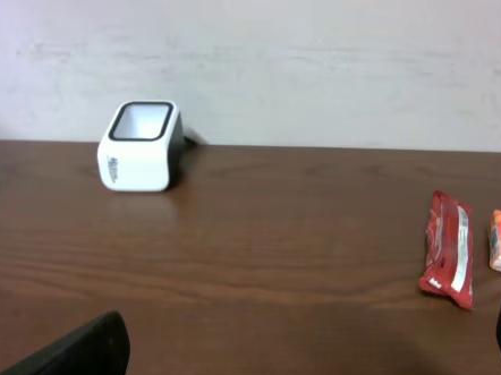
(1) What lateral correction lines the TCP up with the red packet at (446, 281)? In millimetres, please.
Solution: Right 124 millimetres.
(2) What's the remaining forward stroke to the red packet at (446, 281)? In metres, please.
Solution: 0.192 metres.
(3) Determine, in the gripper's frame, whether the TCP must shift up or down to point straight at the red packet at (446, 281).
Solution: Down.
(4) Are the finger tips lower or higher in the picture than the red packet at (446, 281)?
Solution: Lower.
